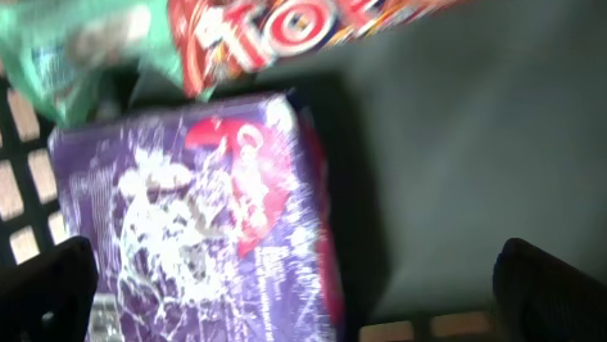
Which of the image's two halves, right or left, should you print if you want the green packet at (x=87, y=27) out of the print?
Right.
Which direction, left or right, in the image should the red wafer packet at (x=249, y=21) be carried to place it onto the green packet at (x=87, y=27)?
Left.
